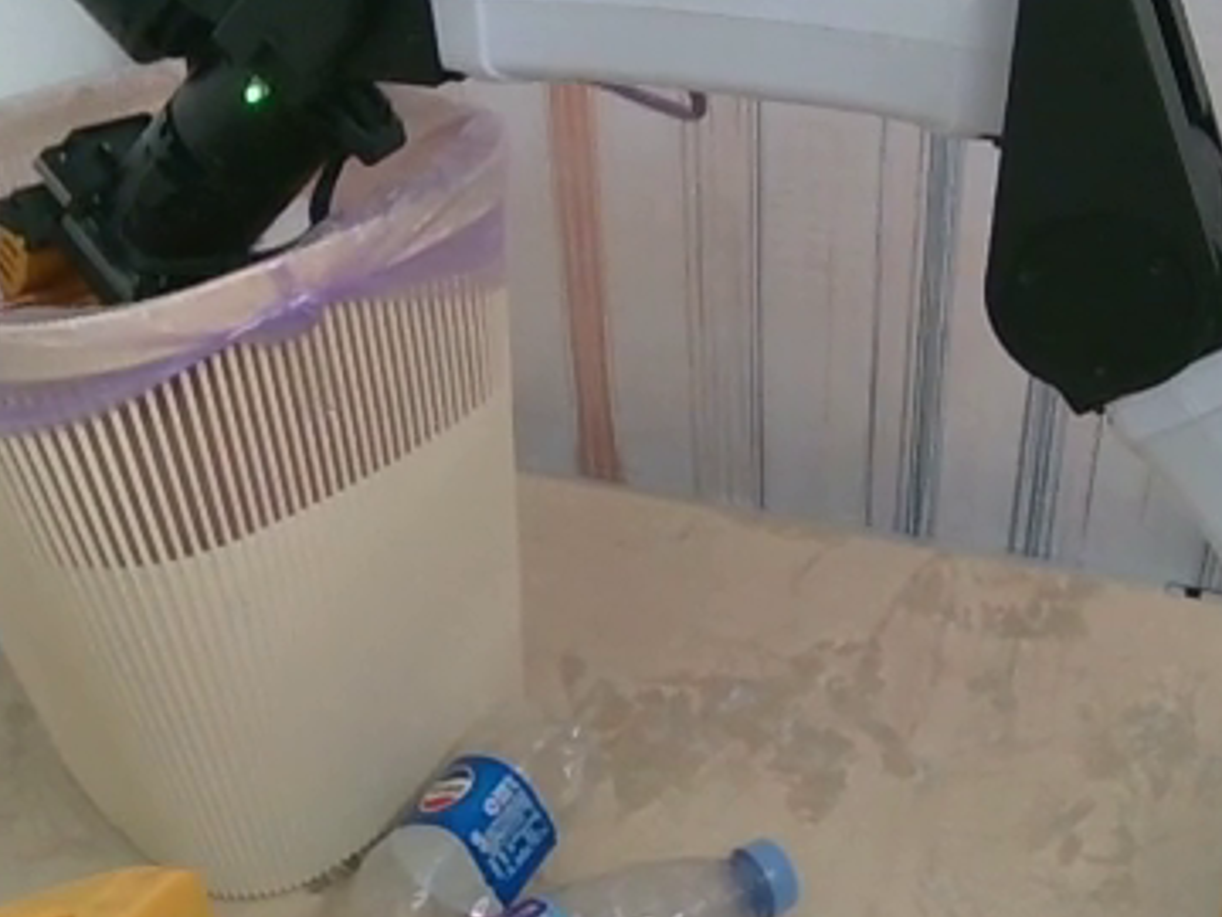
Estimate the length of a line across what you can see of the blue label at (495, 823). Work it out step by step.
Real span ≈ 5.8 cm
Edges: (442, 776), (541, 864)
Span in pixels = √((541 − 442)² + (864 − 776)²) = 132 px
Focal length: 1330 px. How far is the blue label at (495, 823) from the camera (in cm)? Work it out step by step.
Depth = focal length × real span ÷ span in pixels = 1330 × 5.8 ÷ 132 = 58.4 cm
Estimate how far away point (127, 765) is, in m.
0.542
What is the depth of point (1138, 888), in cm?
57.9
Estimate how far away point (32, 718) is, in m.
0.689
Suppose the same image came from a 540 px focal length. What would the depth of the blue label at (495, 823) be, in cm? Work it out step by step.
Depth = focal length × real span ÷ span in pixels = 540 × 5.8 ÷ 132 = 23.7 cm
